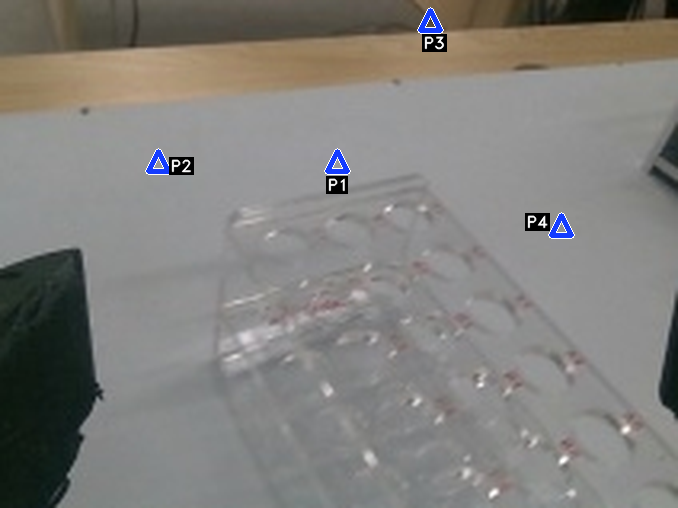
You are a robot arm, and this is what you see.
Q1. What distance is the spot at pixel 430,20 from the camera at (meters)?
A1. 2.321 m

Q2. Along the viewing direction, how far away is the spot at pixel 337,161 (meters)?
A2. 0.386 m

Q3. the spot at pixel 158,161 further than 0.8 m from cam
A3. no

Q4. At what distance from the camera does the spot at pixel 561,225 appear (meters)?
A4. 0.379 m

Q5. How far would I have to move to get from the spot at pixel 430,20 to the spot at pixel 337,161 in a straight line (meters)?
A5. 2.084 m

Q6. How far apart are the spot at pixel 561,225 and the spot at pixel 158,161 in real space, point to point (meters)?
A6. 0.216 m

